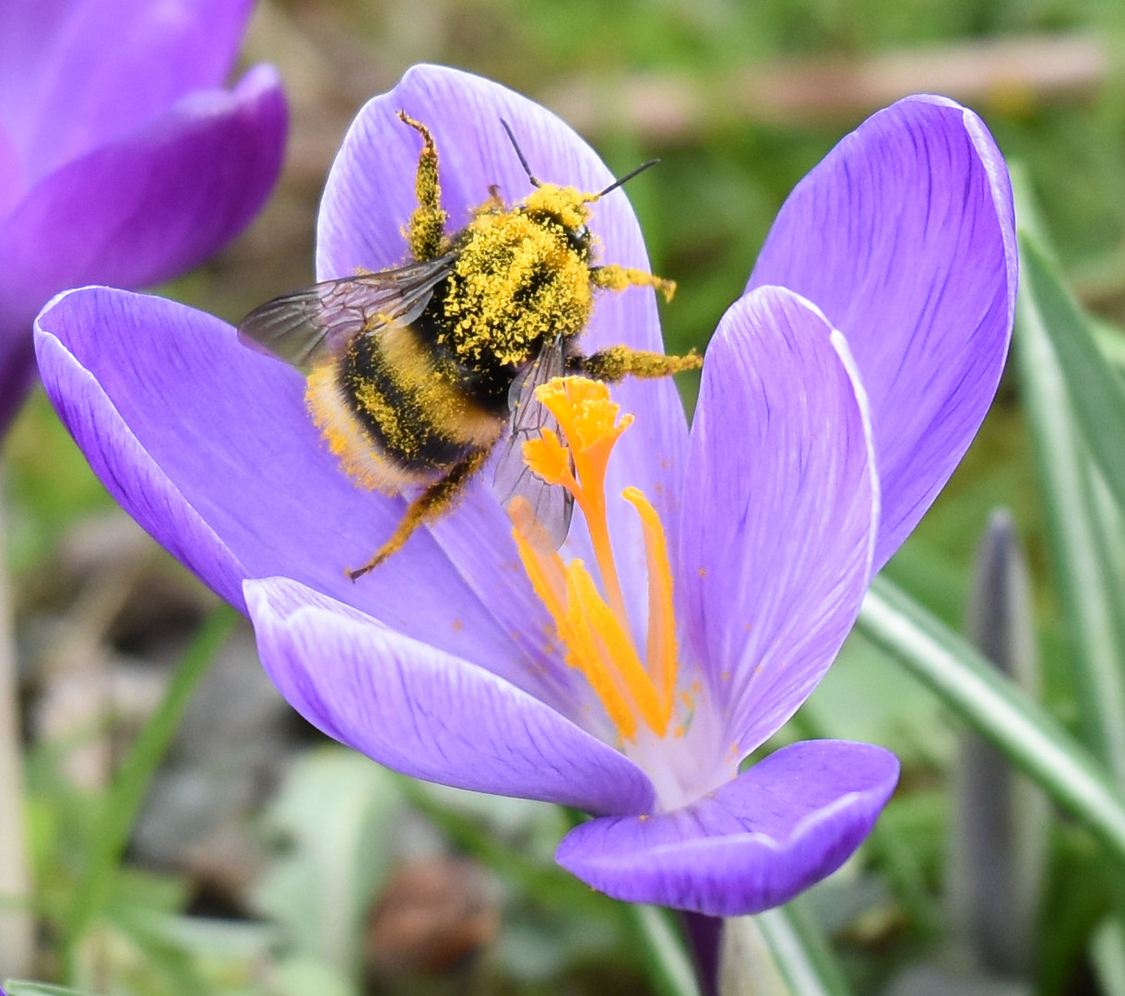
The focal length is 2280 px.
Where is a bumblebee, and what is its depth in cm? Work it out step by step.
Location: (458, 348)
Endpoints: (337, 453), (647, 166)
Size in the image = √((647 − 337)² + (453 − 166)²) = 422 px
Real size ≈ 2.1 cm
Depth = focal length × real size / size in the image = 2280 × 2.1 / 422 = 11.3 cm
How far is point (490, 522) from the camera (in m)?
0.12
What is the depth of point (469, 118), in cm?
12.0
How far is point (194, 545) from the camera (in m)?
0.10
